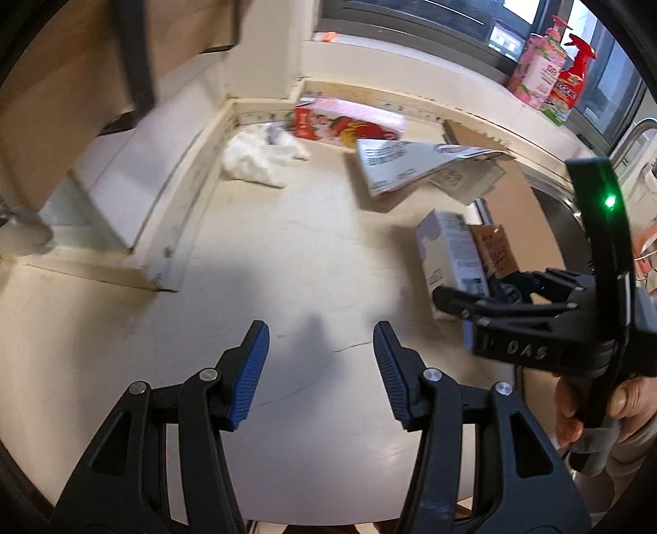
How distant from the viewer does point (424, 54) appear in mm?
337

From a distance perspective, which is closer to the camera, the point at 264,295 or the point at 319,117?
the point at 264,295

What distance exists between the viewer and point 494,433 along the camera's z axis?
0.162 feet

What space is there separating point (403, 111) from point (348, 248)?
32.4 centimetres

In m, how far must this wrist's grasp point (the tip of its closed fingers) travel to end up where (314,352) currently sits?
0.061

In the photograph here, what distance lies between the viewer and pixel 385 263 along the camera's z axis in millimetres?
228

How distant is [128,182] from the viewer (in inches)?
6.29

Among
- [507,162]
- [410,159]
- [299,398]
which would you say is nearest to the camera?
[299,398]

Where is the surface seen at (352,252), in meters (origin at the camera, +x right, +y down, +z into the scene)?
(0.028, -0.008, 0.229)

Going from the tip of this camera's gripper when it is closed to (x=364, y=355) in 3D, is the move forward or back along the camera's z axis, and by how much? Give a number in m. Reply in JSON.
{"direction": "forward", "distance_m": 0.053}

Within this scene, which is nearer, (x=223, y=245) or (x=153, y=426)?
(x=153, y=426)

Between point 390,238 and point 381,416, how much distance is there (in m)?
0.161

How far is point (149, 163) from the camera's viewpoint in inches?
7.16

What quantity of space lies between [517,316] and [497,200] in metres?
0.252

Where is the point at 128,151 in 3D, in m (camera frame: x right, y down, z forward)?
(-0.159, -0.090, 0.150)

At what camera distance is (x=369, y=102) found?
0.376 meters

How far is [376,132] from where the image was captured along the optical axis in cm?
27.8

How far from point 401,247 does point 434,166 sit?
0.084 metres

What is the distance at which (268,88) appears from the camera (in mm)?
291

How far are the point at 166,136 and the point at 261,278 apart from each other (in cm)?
17.5

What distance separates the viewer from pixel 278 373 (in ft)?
0.558

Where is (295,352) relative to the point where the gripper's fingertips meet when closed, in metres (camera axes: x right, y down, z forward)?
(-0.019, 0.033, 0.049)

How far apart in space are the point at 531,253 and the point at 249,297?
344mm

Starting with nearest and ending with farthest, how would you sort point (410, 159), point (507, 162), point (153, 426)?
point (153, 426) → point (410, 159) → point (507, 162)

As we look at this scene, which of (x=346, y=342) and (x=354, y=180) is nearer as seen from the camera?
(x=346, y=342)

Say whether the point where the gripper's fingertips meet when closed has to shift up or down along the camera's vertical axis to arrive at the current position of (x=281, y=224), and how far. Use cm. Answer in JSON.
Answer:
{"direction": "up", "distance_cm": 6.9}

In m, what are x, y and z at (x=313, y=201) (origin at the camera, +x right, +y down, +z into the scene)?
(-0.009, -0.060, 0.255)
